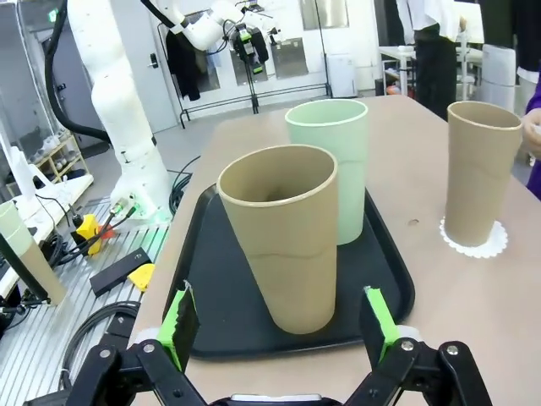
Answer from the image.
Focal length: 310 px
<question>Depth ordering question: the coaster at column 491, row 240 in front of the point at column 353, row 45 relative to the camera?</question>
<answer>yes</answer>
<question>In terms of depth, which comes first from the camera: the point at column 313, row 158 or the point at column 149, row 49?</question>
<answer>point at column 313, row 158</answer>
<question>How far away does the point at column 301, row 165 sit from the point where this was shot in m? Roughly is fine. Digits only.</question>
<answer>0.25</answer>
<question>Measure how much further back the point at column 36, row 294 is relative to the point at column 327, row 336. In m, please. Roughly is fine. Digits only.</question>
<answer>0.17</answer>
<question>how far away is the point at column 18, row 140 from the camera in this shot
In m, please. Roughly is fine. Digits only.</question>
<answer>2.21</answer>
